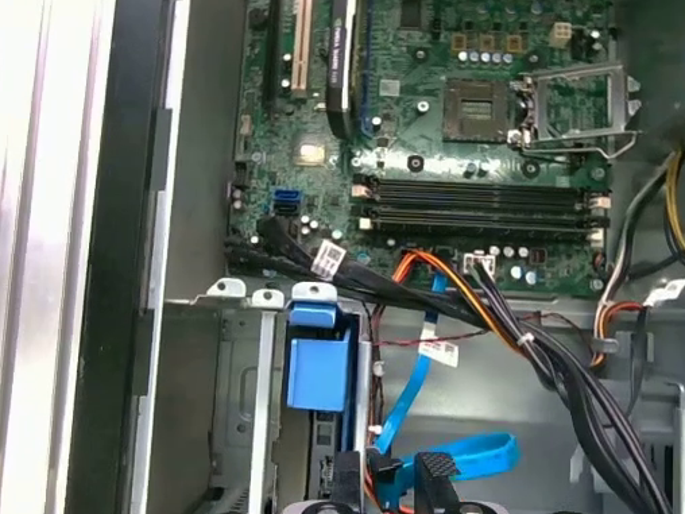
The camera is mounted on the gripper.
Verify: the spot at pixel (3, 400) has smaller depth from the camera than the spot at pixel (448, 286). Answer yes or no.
No
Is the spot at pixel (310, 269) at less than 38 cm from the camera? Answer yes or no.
Yes
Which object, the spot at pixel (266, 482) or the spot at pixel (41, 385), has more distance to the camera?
spot at pixel (41, 385)
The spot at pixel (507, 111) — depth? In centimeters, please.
35.1
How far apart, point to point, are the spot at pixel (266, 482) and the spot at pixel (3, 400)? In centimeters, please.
26.8
